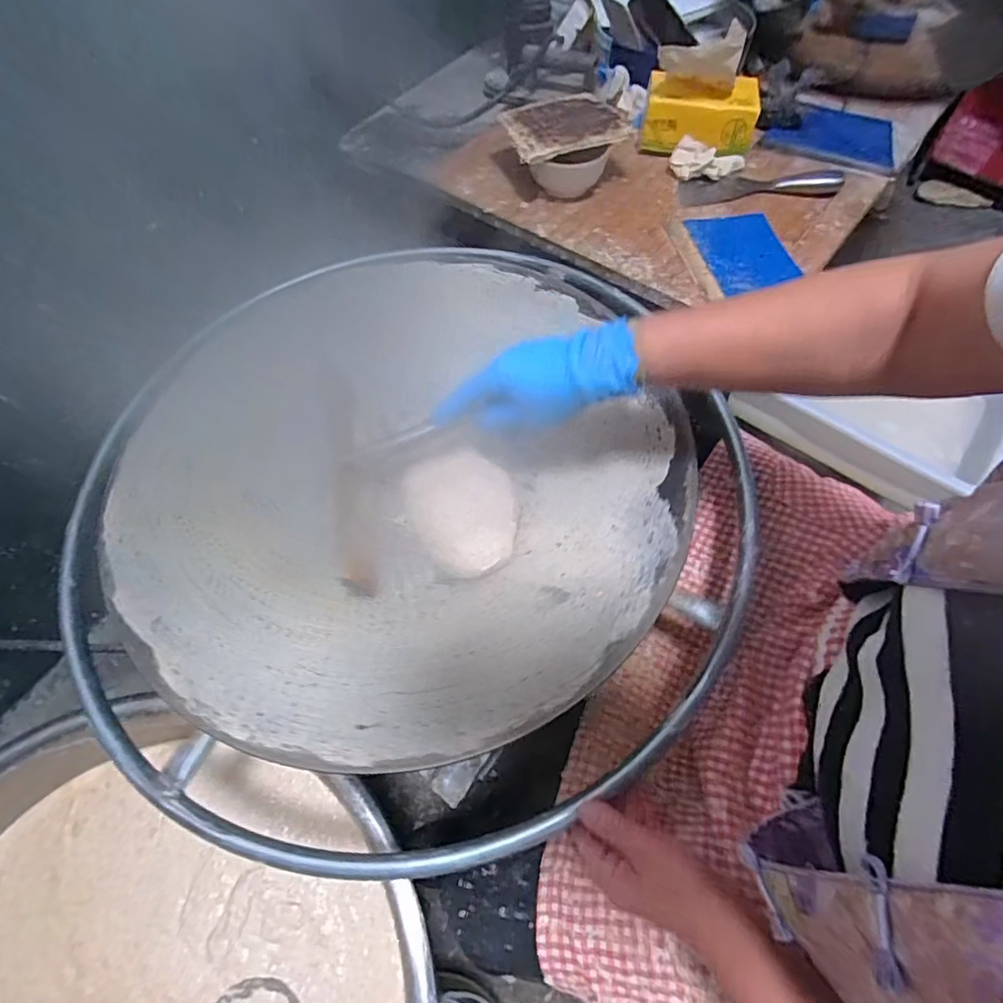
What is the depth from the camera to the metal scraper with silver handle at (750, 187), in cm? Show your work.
Opposite edges: (677, 193), (844, 182)
Physical size parallel to the image plane ≈ 23.8 cm
Size in the image = sqrt((844 - 677)^2 + (193 - 182)^2) = 167 px
Focal length ≈ 510 px
Distance from the camera = focal length * physical size / size in the image = 510 * 23.8 / 167 = 72.7 cm
